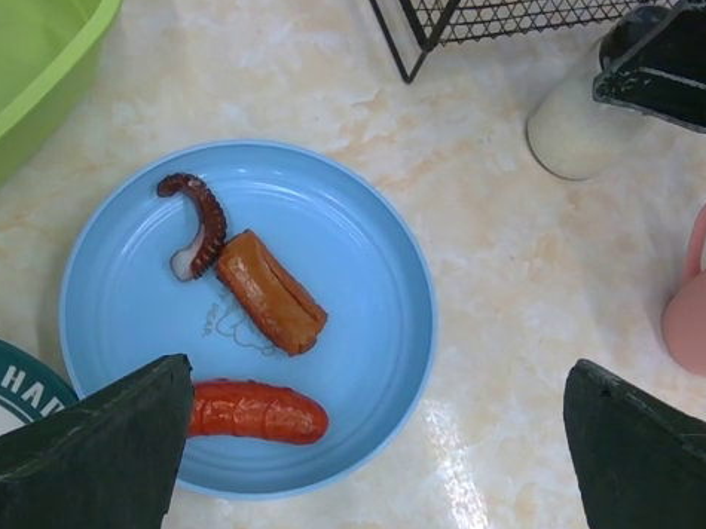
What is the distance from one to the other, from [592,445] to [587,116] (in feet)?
1.09

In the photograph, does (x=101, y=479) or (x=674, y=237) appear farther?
(x=674, y=237)

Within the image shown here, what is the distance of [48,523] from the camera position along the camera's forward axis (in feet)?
0.28

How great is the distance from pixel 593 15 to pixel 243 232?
34.9 centimetres

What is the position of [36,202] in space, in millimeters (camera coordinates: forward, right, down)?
(362, -176, -34)

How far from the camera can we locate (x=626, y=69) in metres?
0.35

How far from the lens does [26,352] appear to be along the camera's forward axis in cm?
31.3

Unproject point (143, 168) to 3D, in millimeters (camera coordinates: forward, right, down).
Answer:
(354, -114, -52)

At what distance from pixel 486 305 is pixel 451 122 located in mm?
133

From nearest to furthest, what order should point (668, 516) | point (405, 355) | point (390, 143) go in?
point (668, 516), point (405, 355), point (390, 143)

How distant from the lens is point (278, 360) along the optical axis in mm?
359

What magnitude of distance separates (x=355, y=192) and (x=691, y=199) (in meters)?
0.27

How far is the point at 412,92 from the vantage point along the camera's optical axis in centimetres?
45.0

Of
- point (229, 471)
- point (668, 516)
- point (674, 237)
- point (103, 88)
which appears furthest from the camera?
point (674, 237)

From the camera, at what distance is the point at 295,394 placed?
13.19 inches

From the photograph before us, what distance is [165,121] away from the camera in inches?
15.68

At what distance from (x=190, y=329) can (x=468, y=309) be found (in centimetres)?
16.9

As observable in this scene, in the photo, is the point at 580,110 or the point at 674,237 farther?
the point at 674,237

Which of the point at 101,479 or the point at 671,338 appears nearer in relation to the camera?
the point at 101,479

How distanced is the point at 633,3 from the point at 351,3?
0.25m

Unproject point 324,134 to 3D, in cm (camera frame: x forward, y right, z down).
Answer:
(42.2, -1.8, -8.4)

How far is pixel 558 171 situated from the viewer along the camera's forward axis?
451mm

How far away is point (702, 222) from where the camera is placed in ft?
1.33
